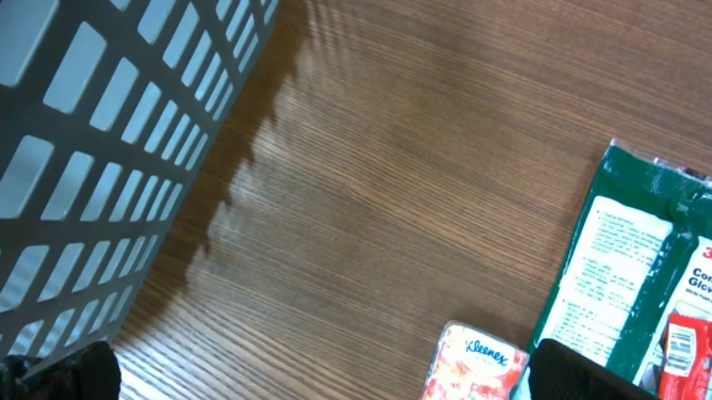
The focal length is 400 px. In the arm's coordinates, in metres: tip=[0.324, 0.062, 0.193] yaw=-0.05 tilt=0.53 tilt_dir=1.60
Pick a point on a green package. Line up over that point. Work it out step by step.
Green package: pixel (638, 275)
Spot straight below the gripper: (338, 288)
Offset right in the picture ≈ 0.212 m
Offset up in the picture ≈ 0.015 m
Picture right, in the arm's axes = (cos(yaw), sin(yaw)) = (cos(-0.05), sin(-0.05)) = (0.999, -0.050)
Picture up, in the arm's axes = (-sin(yaw), cos(yaw)) = (0.050, 0.999)
Move = offset right × picture right + offset up × picture up = 0.212 × (0.999, -0.050) + 0.015 × (0.050, 0.999) = (0.213, 0.004) m
Target = tip + move = (0.324, 0.062) + (0.213, 0.004) = (0.537, 0.066) m
Length of the move = √(0.213² + 0.004²) = 0.213 m
Already lined up (within 0.02 m)? 0.213 ≥ 0.02, so no
